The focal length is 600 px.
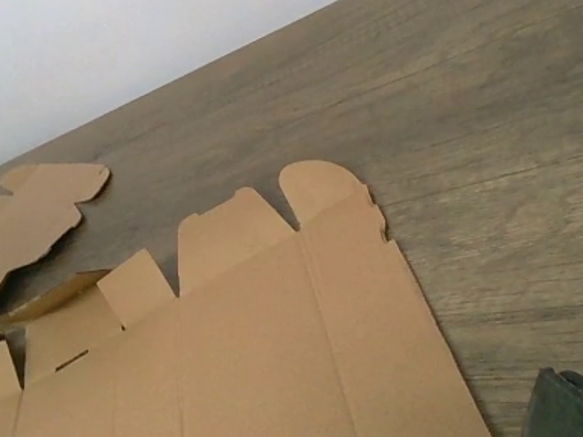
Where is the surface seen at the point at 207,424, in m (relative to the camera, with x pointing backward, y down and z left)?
(-0.310, 0.106, 0.044)

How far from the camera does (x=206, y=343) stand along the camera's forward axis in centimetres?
34.9

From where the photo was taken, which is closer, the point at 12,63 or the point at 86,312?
the point at 86,312

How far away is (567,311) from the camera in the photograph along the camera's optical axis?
0.248 meters

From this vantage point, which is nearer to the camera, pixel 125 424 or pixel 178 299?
pixel 125 424

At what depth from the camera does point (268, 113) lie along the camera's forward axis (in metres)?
0.490

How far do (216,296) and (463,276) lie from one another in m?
0.155

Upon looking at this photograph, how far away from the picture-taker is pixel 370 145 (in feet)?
1.270

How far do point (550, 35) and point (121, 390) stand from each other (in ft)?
1.106

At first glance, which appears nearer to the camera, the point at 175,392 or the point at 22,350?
the point at 175,392

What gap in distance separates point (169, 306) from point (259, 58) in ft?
0.931

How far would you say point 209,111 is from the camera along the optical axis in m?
0.556

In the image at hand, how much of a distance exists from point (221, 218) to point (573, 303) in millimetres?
218

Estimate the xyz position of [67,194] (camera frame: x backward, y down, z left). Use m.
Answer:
(-0.607, -0.026, 0.235)

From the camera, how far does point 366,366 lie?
28.2 centimetres

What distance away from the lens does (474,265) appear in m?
0.285

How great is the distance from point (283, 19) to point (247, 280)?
1.178ft

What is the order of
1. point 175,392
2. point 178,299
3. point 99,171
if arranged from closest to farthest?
point 175,392 → point 178,299 → point 99,171

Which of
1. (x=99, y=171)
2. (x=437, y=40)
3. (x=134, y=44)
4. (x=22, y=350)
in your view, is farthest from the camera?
(x=134, y=44)

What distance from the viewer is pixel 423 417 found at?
251 millimetres

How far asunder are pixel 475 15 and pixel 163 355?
311 mm

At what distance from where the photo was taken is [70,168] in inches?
25.53

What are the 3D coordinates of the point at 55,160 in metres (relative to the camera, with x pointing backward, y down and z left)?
(-0.704, -0.071, 0.289)
